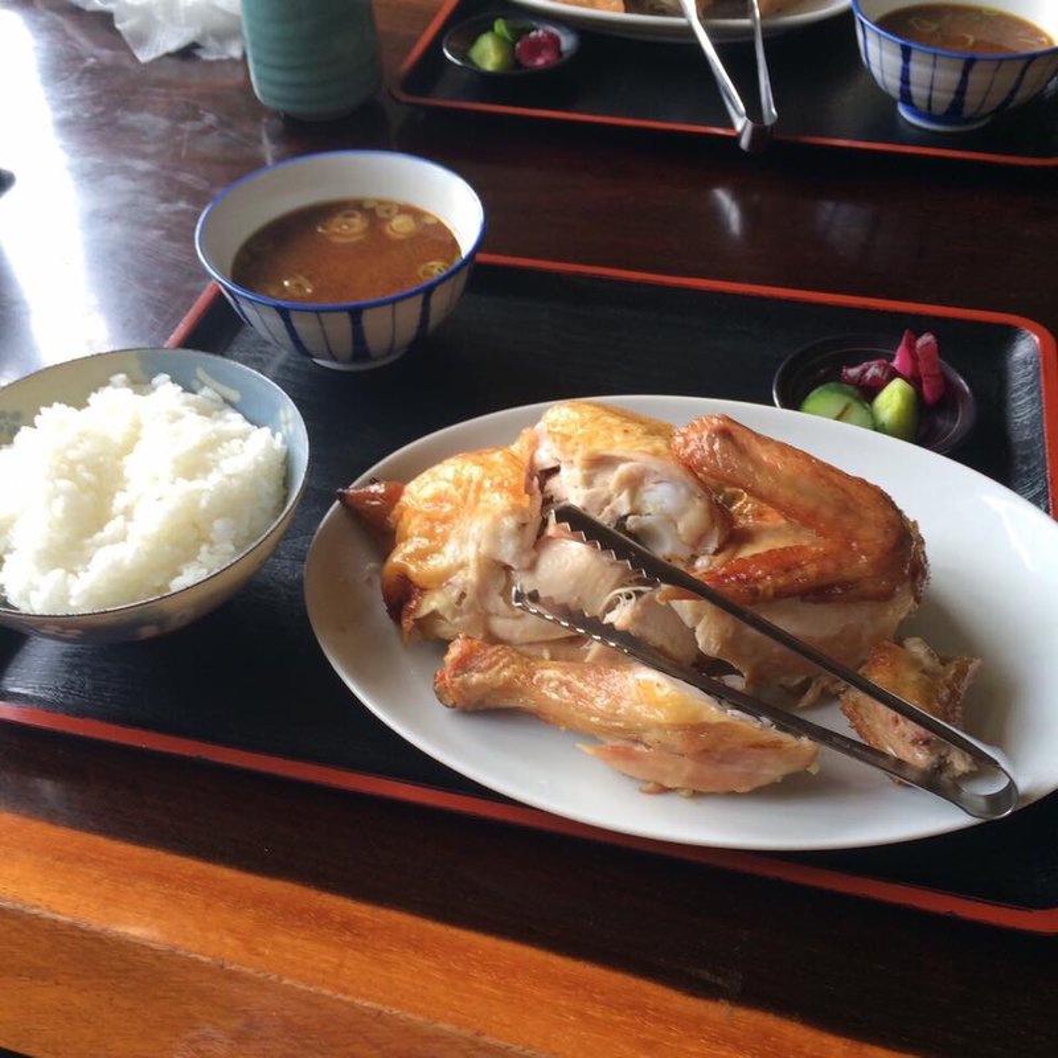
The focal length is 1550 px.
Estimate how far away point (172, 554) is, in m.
0.517
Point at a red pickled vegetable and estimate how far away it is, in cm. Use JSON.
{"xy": [929, 369], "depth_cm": 60.5}
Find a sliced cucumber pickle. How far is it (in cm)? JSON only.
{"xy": [839, 405], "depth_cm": 60.2}
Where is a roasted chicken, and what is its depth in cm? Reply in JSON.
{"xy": [679, 517], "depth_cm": 50.1}
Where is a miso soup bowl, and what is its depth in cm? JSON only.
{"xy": [351, 318], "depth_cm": 59.1}
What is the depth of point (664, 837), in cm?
46.4
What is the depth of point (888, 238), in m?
0.718
